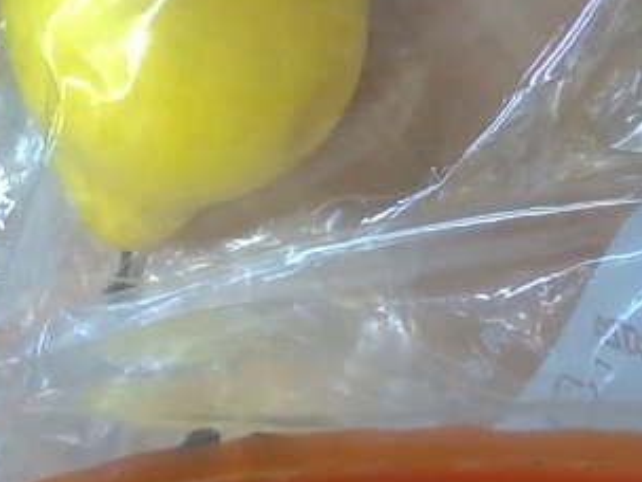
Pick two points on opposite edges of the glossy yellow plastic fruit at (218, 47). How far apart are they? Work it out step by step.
True span ~ 6.9 cm
Opposite edges: (7, 47), (364, 47)
Span in pixels = 364 - 7 = 357 px
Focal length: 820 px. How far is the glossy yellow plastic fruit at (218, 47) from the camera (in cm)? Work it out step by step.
Distance from the camera = focal length * true span / span in pixels = 820 * 6.9 / 357 = 15.8 cm
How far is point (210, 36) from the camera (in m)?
0.146
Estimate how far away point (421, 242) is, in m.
0.182
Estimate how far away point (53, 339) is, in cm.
22.4
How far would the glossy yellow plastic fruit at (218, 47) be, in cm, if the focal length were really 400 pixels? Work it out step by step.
Distance from the camera = focal length * true span / span in pixels = 400 * 6.9 / 357 = 7.7 cm
